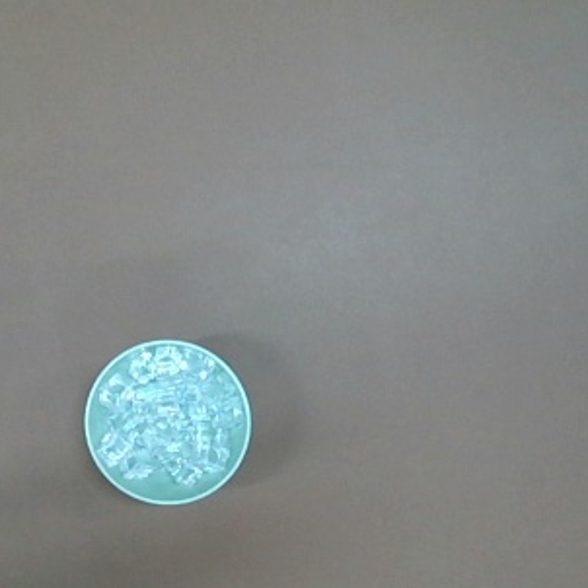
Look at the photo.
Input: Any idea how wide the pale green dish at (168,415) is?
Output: 135 millimeters
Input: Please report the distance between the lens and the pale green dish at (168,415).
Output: 628 millimeters
